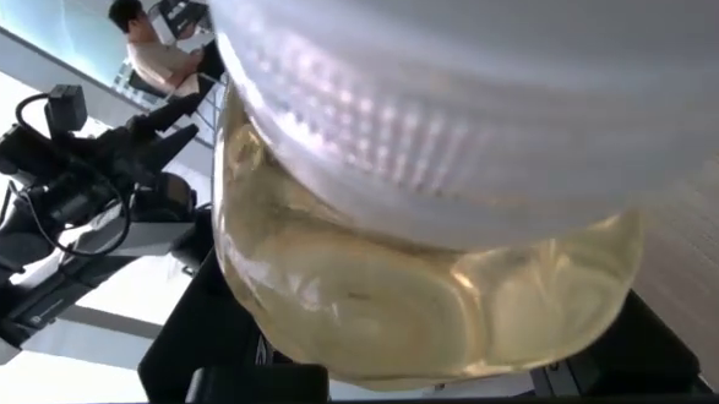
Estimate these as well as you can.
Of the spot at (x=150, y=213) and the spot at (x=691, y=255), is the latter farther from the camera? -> no
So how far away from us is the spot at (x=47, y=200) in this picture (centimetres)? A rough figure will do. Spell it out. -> thirty-eight centimetres
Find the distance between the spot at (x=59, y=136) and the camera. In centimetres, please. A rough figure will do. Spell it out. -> thirty-seven centimetres
